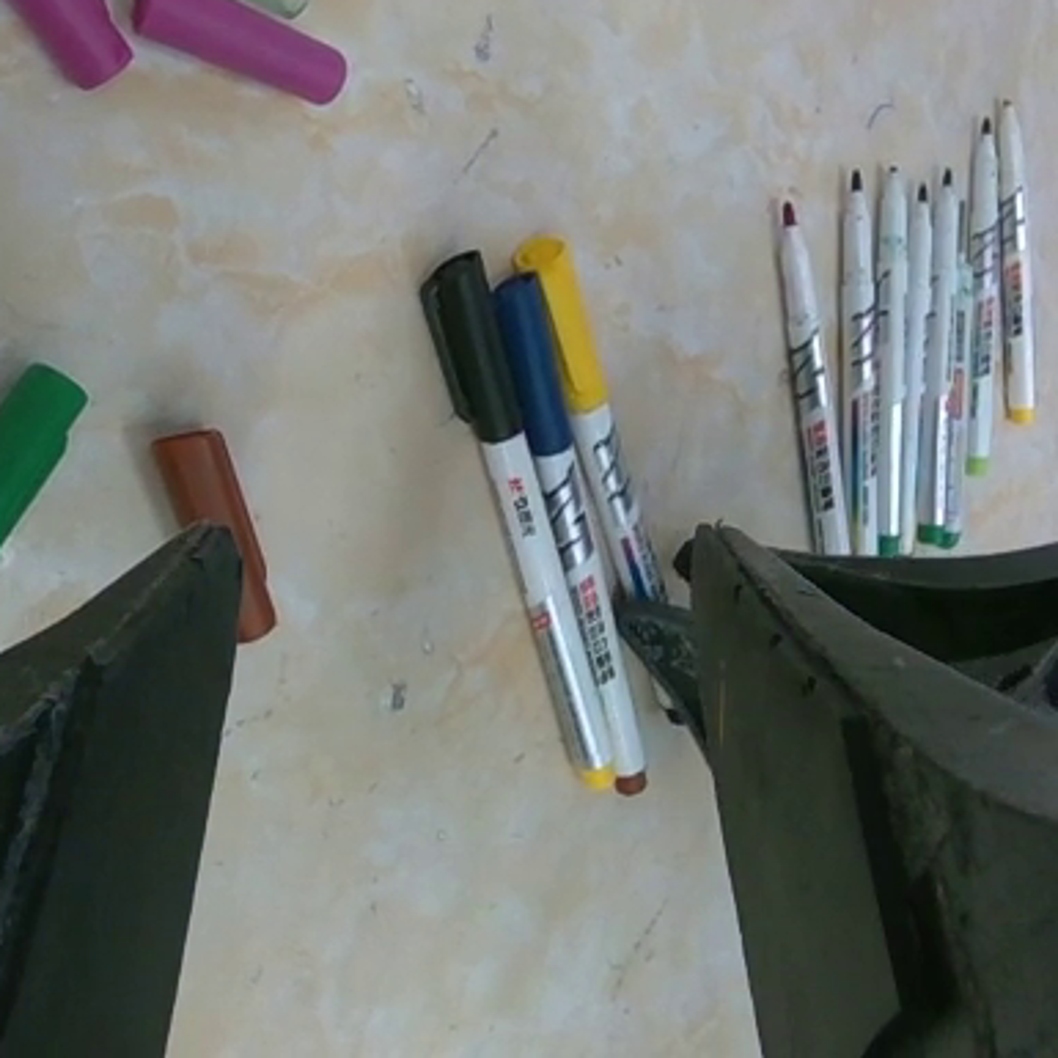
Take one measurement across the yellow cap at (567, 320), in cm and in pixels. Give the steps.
True span ≈ 4.2 cm
Opposite edges: (536, 240), (600, 404)
Apparent span = √((600 − 536)² + (404 − 240)²) = 176 px
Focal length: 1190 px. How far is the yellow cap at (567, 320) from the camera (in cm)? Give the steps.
Depth = focal length × true span / apparent span = 1190 × 4.2 / 176 = 28.4 cm
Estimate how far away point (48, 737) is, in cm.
8.3
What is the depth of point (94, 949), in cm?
9.2
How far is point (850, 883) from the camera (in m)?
0.09
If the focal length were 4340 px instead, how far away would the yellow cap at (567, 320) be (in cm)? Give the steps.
Depth = focal length × true span / apparent span = 4340 × 4.2 / 176 = 103.6 cm
